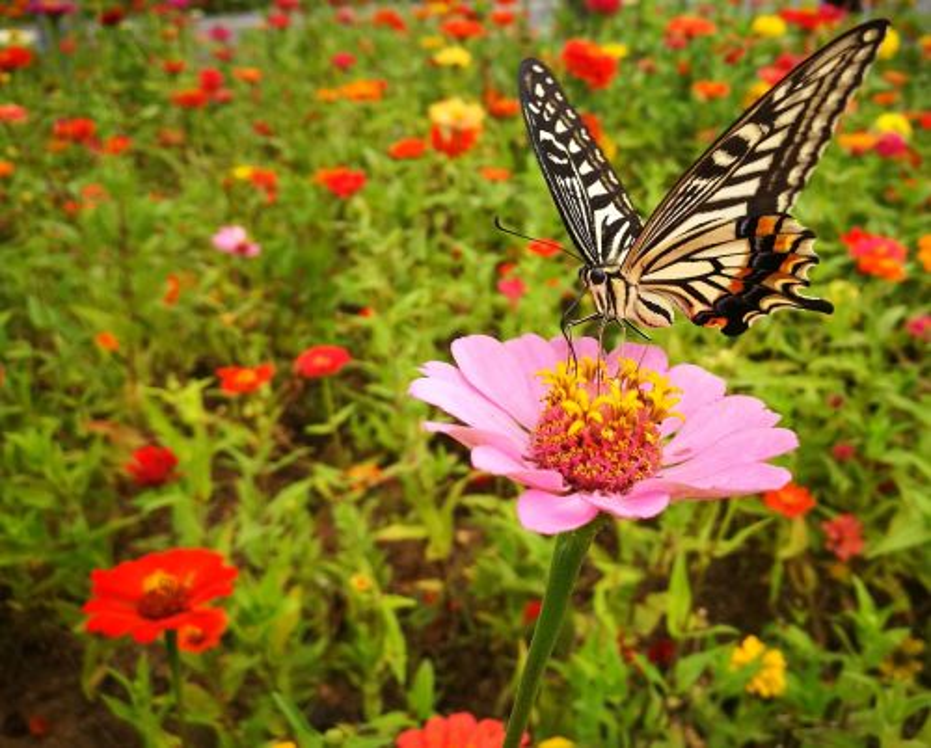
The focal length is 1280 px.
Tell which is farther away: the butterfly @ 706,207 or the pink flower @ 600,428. It would be the butterfly.
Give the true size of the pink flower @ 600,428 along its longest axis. My estimate is 5.8 centimeters.
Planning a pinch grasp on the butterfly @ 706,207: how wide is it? 6.6 centimeters wide.
